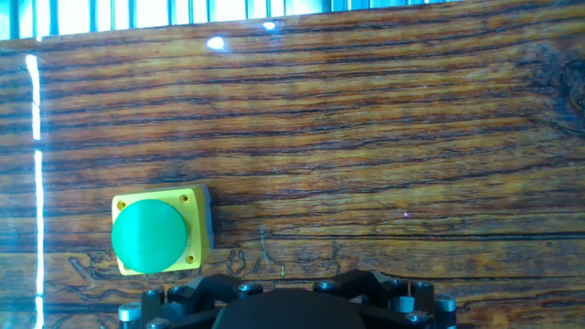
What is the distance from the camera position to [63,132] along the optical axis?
0.416 metres

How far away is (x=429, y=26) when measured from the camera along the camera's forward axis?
0.424 metres

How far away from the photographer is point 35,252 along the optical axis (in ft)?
1.361

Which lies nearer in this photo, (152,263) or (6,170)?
(152,263)

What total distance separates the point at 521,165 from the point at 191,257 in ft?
1.108

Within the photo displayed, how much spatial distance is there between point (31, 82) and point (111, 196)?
138mm

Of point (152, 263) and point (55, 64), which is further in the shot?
point (55, 64)

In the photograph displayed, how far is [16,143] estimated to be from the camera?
415 mm

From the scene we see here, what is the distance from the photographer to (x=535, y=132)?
0.426m

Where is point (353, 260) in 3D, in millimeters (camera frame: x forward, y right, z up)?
(422, 59, -101)

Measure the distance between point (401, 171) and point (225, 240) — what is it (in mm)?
193

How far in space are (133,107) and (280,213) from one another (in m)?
0.182

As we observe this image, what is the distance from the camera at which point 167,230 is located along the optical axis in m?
0.334

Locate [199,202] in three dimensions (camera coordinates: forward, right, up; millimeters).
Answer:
(367, -85, -37)

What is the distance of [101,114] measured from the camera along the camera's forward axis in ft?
1.368

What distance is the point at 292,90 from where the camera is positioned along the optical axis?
1.383 ft

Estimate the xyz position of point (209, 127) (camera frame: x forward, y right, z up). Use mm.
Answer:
(419, -87, 34)

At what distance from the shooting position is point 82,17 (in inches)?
16.45

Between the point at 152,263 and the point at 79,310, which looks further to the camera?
the point at 79,310

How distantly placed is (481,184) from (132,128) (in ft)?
1.179

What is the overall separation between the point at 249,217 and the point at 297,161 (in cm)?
7.5
